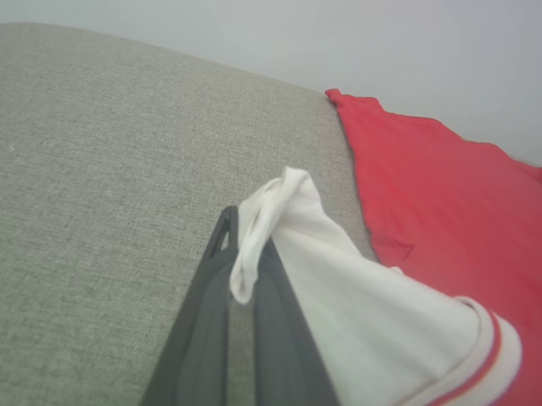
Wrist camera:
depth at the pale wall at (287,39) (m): 0.468
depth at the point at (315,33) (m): 0.463
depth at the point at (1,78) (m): 0.189
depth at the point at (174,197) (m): 0.157
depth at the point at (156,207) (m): 0.148
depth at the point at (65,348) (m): 0.098
